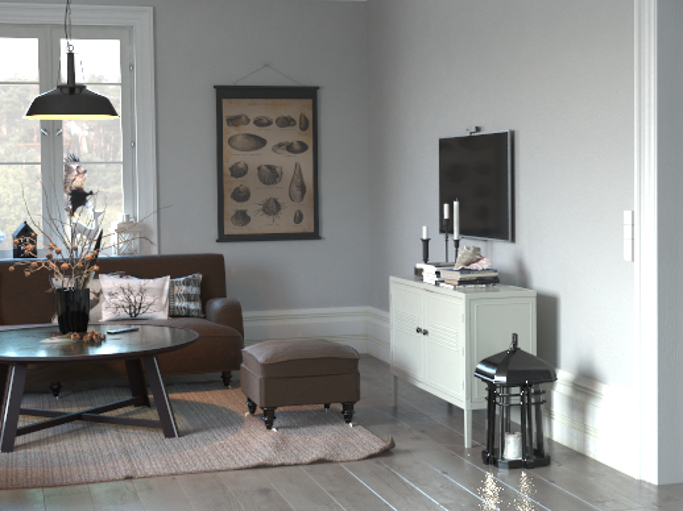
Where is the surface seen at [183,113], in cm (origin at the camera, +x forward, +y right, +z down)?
(841, -113, -102)

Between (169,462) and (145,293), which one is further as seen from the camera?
(145,293)

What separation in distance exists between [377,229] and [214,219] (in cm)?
120

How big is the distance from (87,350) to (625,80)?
2871 millimetres

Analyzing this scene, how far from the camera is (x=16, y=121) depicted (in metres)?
8.13

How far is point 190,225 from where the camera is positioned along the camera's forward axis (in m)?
8.47

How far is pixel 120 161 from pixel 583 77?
3.93 m

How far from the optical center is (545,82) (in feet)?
19.4

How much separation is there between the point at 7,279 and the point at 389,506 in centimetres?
376

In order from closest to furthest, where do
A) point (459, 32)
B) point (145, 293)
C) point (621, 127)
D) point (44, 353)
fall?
point (621, 127), point (44, 353), point (459, 32), point (145, 293)

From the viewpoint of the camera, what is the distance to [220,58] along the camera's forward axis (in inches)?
333

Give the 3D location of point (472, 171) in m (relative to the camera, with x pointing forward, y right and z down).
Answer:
(6.76, 0.76, -0.49)

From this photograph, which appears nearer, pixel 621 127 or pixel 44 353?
pixel 621 127

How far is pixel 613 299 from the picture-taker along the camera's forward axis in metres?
5.32

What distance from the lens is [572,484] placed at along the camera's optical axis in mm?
5021

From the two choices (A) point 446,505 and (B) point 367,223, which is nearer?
(A) point 446,505

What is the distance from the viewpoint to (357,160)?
879 centimetres

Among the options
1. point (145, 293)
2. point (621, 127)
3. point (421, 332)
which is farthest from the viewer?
point (145, 293)

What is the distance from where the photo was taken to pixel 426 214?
7635 mm

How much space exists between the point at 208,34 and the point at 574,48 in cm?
356

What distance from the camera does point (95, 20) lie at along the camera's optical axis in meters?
8.19

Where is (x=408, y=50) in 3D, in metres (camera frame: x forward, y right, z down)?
(7.87, 0.45, -1.39)

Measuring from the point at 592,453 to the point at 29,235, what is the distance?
431 cm
